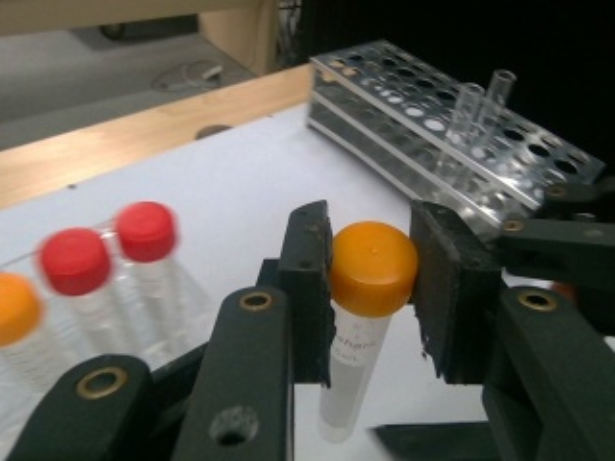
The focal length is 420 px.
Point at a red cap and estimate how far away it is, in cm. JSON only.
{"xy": [73, 254], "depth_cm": 13.1}
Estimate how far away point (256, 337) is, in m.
0.06
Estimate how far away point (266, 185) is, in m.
0.36
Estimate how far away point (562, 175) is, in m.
0.31
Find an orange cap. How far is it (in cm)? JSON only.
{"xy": [373, 271], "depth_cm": 9.7}
